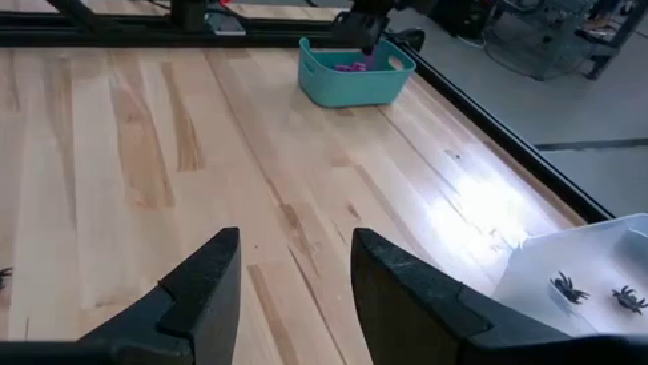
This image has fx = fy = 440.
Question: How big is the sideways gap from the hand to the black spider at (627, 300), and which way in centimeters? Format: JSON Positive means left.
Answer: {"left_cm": -32.5}

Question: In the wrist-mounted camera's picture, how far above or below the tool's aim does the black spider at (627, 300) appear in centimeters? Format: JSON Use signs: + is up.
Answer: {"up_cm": -18.7}

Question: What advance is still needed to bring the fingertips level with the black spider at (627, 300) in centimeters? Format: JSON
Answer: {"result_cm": 23.5}

